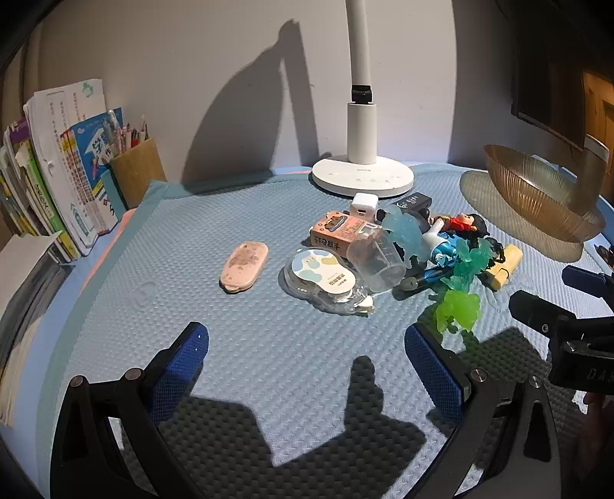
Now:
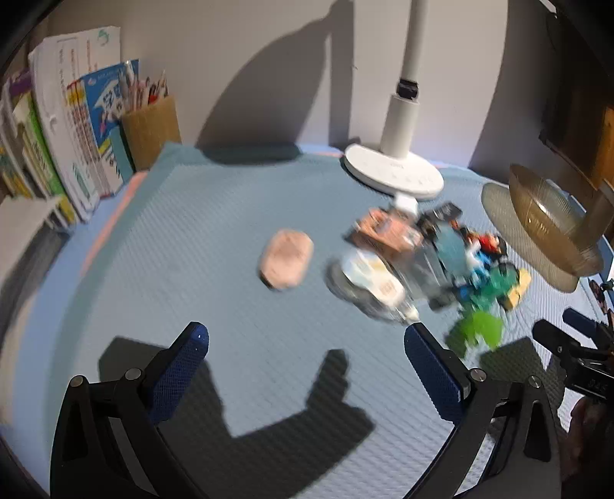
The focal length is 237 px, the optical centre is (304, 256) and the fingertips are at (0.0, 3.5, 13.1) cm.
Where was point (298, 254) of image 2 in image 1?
[253, 260]
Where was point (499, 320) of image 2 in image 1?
[474, 298]
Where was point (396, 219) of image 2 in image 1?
[354, 216]
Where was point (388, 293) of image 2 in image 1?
[337, 284]
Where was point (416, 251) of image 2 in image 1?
[369, 241]
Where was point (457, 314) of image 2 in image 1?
[427, 300]
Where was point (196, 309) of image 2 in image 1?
[166, 316]
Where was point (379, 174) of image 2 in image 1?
[344, 180]
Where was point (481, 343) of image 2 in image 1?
[456, 326]
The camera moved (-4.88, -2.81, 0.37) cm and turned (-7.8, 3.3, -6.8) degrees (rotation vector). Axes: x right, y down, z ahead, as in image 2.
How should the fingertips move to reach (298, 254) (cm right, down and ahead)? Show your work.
Match in image 1: (253, 260)
Lens distortion: small
Corrected for the turn = (253, 260) rotated by (7.8, -3.3, 6.8) degrees = (240, 220)
Disparity in x = 240 − 298 = -58 px
Pixels from centre = 240 − 304 = -64 px
Depth = (focal length × move right − pixels from centre × move ahead) ÷ disparity = (237 × (-4.88) − (-64) × 0.37) ÷ (-58) = (-1156.56 − (-23.68)) ÷ (-58) = -1132.88 ÷ (-58) = 19.5 cm
Right of the camera = (x − centre x) × depth ÷ focal length = (298 − 304) × 19.5 ÷ 237 = -0.5 cm
Down from the camera = (y − centre y) × depth ÷ focal length = (254 − 256) × 19.5 ÷ 237 = -0.2 cm
From the fingertips = (right, down, depth) − fingertips = (-0.5, -0.2, 19.5) − (0.0, 3.5, 13.1) = (-0.5, -3.7, 6.4) cm
Between the fingers? no
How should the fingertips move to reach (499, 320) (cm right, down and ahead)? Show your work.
Match in image 1: (474, 298)
Lens distortion: too large to triangulate
Depth ≈ 13.6 cm
Right of the camera ≈ 15.6 cm
Down from the camera ≈ 5.1 cm
From the fingertips = (right, down, depth) − fingertips = (15.6, 5.1, 13.6) − (0.0, 3.5, 13.1) = (15.6, 1.6, 0.5) cm
Between the fingers? no
